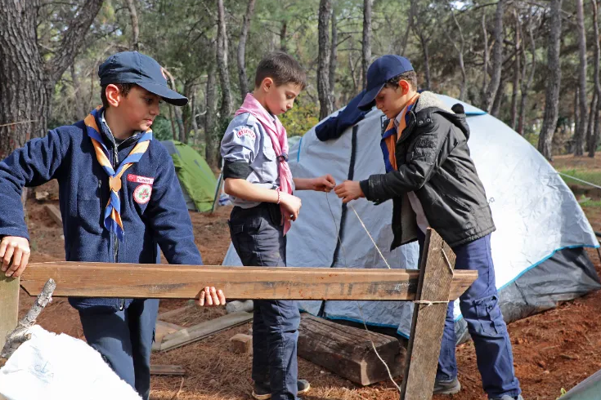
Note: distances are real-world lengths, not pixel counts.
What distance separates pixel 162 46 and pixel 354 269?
1915 cm

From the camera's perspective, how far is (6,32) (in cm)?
567

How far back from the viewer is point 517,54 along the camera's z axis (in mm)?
20017

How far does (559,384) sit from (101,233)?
8.67 feet

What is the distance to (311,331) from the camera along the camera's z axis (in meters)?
3.63

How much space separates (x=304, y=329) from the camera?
3696 mm

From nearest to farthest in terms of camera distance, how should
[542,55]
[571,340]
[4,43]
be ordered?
1. [571,340]
2. [4,43]
3. [542,55]

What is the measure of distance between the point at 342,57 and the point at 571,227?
96.1 ft

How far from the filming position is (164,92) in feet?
6.29

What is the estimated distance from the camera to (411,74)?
2653mm

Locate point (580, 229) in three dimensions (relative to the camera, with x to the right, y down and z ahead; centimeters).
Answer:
(230, 24, 444)

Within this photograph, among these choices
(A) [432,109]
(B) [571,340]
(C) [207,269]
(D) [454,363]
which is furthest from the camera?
(B) [571,340]

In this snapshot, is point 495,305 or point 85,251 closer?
point 85,251

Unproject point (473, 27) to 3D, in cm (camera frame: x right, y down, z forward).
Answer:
(717, -720, 2204)

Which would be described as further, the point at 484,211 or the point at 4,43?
the point at 4,43

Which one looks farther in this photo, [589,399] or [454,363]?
[454,363]

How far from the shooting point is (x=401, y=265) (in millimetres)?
3830

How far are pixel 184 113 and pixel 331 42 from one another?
847 cm

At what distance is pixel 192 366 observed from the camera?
3524 mm

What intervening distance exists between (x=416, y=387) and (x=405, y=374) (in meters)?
0.06

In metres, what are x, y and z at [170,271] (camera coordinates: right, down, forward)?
(-0.42, 0.23, 1.73)

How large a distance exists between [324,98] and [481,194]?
7.34m

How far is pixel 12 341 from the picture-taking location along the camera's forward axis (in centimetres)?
145
